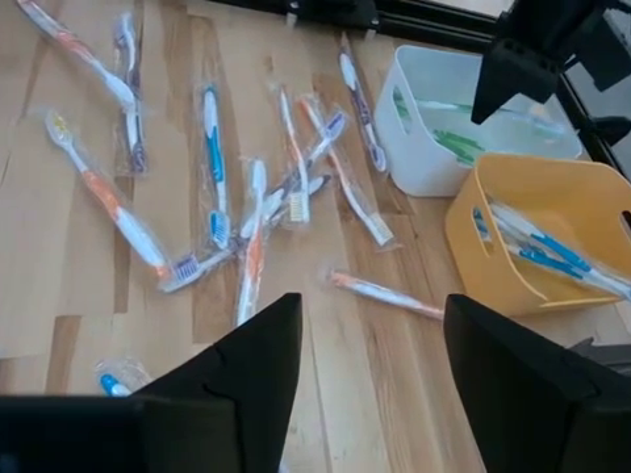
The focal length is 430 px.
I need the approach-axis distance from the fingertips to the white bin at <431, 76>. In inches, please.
16.3 in forward.
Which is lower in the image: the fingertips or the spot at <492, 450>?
In the image, the spot at <492, 450> appears lower than the fingertips.
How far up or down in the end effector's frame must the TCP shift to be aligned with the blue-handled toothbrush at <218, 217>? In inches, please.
Go 1.9 in down.
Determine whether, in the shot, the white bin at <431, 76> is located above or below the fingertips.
The white bin at <431, 76> appears above the fingertips in the shot.
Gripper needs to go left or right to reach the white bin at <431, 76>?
Right, no doubt.
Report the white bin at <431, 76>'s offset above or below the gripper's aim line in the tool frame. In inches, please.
Move 2.3 in up.
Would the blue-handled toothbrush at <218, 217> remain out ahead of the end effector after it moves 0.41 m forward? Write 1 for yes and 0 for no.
0
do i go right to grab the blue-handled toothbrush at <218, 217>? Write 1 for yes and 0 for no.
0
